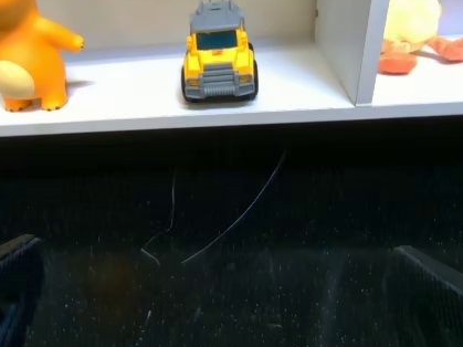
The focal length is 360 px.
The estimated width of the truck is 53 millimeters.
The distance between the lens and the truck is 282 millimeters.
